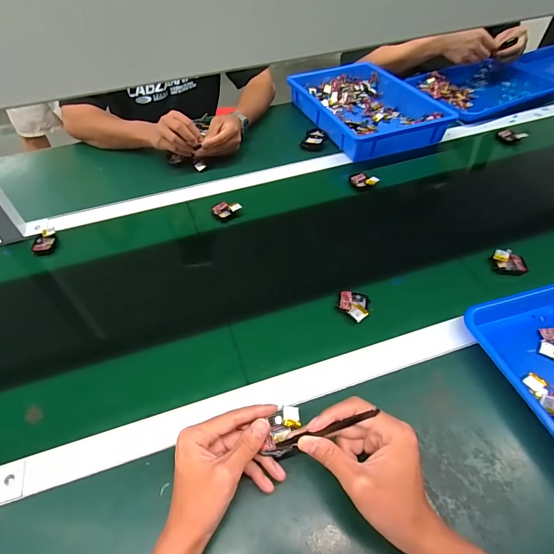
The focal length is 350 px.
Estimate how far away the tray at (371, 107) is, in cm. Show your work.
Edge pixels: (300, 73), (421, 148)
Physical size across the line of sight ≈ 35.1 cm
Size in the image = sqrt((421 - 300)^2 + (148 - 73)^2) = 142 px
Depth = focal length * physical size / size in the image = 350 * 35.1 / 142 = 86.5 cm
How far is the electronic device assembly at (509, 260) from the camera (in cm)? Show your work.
Edge pixels: (490, 261), (526, 264)
Physical size across the line of sight ≈ 5.6 cm
Size in the image = sqrt((526 - 490)^2 + (264 - 261)^2) = 36 px
Depth = focal length * physical size / size in the image = 350 * 5.6 / 36 = 54.4 cm
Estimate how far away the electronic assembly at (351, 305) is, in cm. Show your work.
Edge pixels: (336, 306), (369, 306)
Physical size across the line of sight ≈ 4.8 cm
Size in the image = 369 - 336 = 33 px
Depth = focal length * physical size / size in the image = 350 * 4.8 / 33 = 50.9 cm
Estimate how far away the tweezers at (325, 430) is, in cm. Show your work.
Edge pixels: (276, 446), (378, 413)
Physical size across the line of sight ≈ 10.0 cm
Size in the image = sqrt((378 - 276)^2 + (446 - 413)^2) = 107 px
Depth = focal length * physical size / size in the image = 350 * 10.0 / 107 = 32.7 cm
